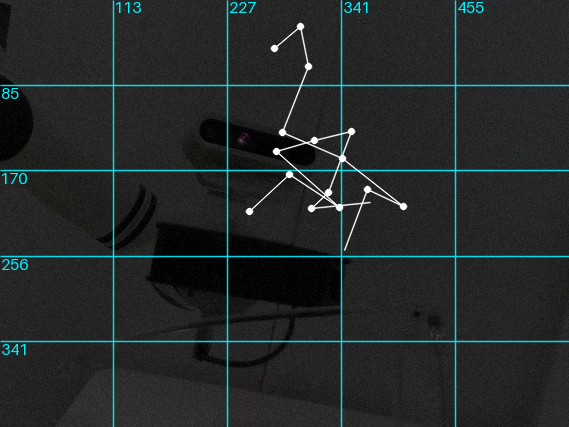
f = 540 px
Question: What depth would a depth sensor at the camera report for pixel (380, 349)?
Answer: The camera sees pixel (380, 349) at a depth of 0.746 m.

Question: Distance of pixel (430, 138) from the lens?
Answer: Pixel (430, 138) lies at roughly 0.706 m from the camera.

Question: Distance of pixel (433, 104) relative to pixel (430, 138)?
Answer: The actual distance between pixel (430, 138) and pixel (433, 104) is close to 0.043 m.

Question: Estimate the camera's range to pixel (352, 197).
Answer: Pixel (352, 197) has a depth from the camera of 0.712 m.

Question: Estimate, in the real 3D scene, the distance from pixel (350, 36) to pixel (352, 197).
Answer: The distance from pixel (350, 36) to pixel (352, 197) is 0.203 m.

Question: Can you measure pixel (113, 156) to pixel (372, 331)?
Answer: Pixel (113, 156) and pixel (372, 331) are 0.416 m apart.

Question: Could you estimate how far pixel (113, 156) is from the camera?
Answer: From the lens, pixel (113, 156) is about 0.692 m away.

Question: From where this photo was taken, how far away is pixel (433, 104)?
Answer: The distance between the lens and pixel (433, 104) is 0.700 m.

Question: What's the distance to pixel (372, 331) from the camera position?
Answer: The camera sees pixel (372, 331) at a depth of 0.742 m.

